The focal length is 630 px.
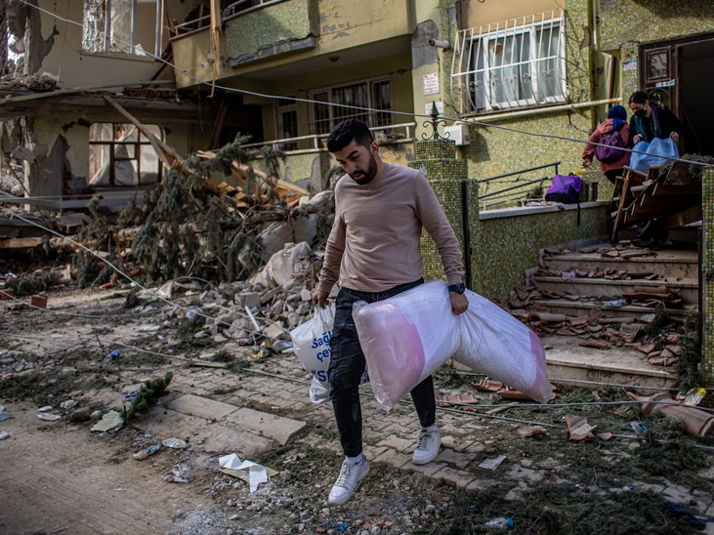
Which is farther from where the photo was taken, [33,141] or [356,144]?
[33,141]

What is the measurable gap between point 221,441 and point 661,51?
7972 mm

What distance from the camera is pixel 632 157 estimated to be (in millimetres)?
7191

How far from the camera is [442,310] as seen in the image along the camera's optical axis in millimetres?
3552

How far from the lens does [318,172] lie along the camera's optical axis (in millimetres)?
15143

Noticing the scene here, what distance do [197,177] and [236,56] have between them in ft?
22.0

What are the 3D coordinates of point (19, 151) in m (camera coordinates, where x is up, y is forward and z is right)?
(2.94, 16.26, -8.57)

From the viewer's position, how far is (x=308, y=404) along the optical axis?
5.46 metres

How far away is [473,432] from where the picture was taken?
4.50 metres

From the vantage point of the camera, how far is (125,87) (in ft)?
55.4

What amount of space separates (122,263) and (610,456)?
10.7 m

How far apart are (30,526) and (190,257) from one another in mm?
7654

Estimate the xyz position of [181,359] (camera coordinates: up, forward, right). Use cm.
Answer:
(-104, 716, -197)

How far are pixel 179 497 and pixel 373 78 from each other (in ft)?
44.8

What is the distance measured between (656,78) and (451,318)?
711 cm

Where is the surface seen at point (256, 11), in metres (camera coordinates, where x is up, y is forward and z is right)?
(6.41, 15.84, -2.51)

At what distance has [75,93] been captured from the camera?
1585cm

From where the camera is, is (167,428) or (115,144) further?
(115,144)

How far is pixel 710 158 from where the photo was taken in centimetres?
506

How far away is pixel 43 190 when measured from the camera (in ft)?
55.1

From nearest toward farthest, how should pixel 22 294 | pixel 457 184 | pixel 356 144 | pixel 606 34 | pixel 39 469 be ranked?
pixel 356 144 < pixel 39 469 < pixel 457 184 < pixel 606 34 < pixel 22 294

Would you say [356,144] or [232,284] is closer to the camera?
[356,144]

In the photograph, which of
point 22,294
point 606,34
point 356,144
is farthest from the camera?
point 22,294
